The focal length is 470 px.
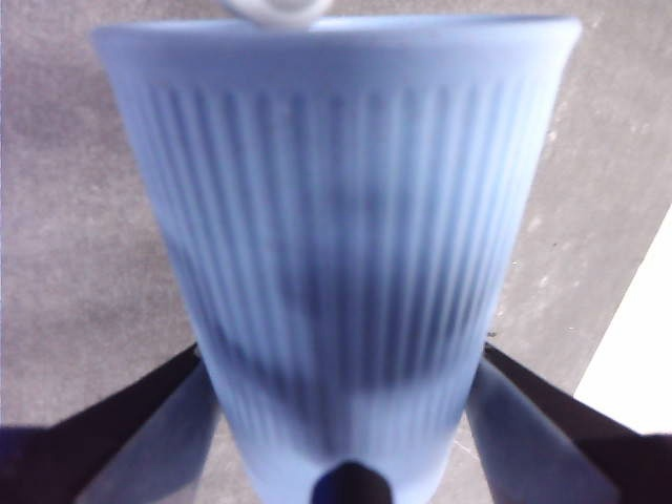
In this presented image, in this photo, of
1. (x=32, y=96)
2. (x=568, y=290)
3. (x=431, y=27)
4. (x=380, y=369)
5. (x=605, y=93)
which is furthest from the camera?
(x=568, y=290)

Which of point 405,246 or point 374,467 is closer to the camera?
point 405,246

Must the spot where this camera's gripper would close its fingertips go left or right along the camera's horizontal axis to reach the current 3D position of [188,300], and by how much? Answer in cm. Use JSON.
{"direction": "left", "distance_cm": 2.7}

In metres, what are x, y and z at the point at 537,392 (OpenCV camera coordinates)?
(0.035, 0.026, 0.086)

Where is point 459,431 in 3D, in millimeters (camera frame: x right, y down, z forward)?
(20, 31, 82)

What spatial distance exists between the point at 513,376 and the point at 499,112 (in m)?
0.06

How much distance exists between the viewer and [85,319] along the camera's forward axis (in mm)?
177

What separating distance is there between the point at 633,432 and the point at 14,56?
165mm

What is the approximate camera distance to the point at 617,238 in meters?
0.53

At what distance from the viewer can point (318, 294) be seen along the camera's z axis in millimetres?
67

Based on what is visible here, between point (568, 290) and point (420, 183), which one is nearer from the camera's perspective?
point (420, 183)

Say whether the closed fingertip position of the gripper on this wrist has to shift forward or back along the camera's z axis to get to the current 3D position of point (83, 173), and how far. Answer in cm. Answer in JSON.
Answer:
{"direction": "forward", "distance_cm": 2.1}

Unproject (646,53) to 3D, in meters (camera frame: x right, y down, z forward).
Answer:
(0.244, -0.160, 0.382)

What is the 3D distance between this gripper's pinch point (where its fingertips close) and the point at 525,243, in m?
0.30

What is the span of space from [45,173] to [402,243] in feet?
0.44

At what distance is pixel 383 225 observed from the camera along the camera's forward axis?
0.06 metres

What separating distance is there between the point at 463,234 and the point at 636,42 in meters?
0.39

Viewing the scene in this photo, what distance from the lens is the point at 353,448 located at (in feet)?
0.28

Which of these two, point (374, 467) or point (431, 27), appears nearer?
point (431, 27)

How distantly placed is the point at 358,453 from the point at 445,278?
0.04 metres

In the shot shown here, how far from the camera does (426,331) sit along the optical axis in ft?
0.24

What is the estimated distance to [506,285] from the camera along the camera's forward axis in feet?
1.32

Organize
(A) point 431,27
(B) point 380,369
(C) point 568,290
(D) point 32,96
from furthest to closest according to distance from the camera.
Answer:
(C) point 568,290
(D) point 32,96
(B) point 380,369
(A) point 431,27

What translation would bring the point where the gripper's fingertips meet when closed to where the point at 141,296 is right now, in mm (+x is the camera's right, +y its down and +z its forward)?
(-80, -8, 53)

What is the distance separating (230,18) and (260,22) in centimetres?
1.0

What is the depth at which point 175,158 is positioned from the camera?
2.42 inches

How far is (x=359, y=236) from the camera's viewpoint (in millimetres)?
62
